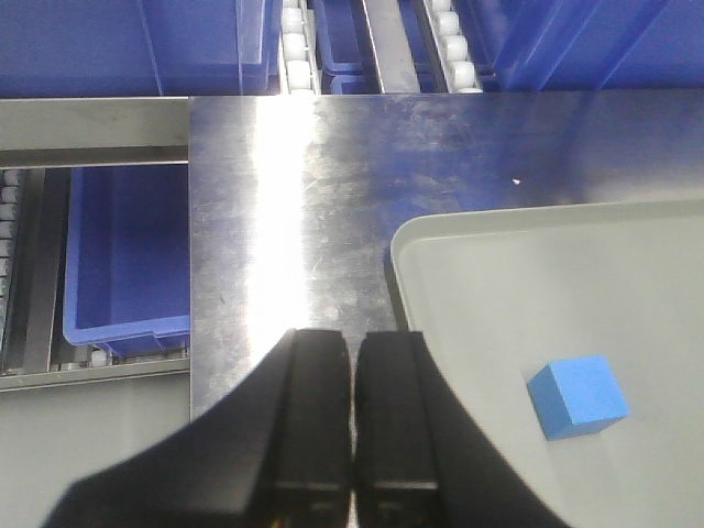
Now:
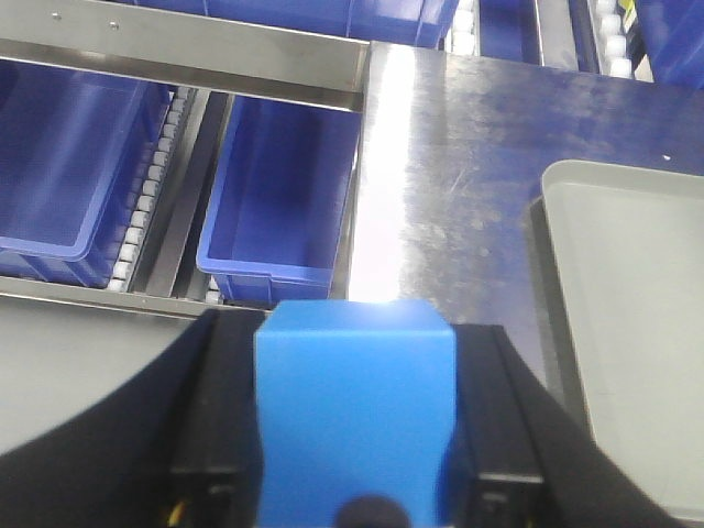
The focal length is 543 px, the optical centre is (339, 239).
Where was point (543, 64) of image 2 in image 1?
[384, 90]
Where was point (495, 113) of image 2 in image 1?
[338, 166]
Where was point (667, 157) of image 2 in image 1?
[517, 181]
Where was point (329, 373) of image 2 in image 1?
out of view
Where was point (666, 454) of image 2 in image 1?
out of view
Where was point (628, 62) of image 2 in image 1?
[471, 65]
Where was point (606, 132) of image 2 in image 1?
[454, 164]
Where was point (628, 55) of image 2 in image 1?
[471, 57]
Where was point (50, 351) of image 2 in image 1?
out of view
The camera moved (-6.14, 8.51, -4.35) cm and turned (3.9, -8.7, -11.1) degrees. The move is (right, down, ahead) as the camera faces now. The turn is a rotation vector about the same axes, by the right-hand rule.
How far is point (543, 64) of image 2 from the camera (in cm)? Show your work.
Match in image 1: (384, 90)
Lens distortion: small
With the camera's turn undone = (384, 90) rotated by (-3.9, 8.7, 11.1) degrees = (492, 145)
Parallax in y = 145 - 64 = 81 px
Pixels from centre = 145 - 239 = -94 px
Depth = (focal length * move down - pixels from centre * move ahead) / parallax = (543 * 8.51 - (-94) * (-4.35)) / 81 = (4620.93 - 408.9) / 81 = 4212.03 / 81 = 52.0 cm
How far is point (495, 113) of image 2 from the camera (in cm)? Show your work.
Match in image 1: (338, 166)
Lens distortion: small
With the camera's turn undone = (338, 166) rotated by (-3.9, 8.7, 11.1) degrees = (431, 212)
Parallax in y = 212 - 113 = 99 px
Pixels from centre = 212 - 239 = -27 px
Depth = (focal length * move down - pixels from centre * move ahead) / parallax = (543 * 8.51 - (-27) * (-4.35)) / 99 = (4620.93 - 117.45) / 99 = 4503.48 / 99 = 45.5 cm
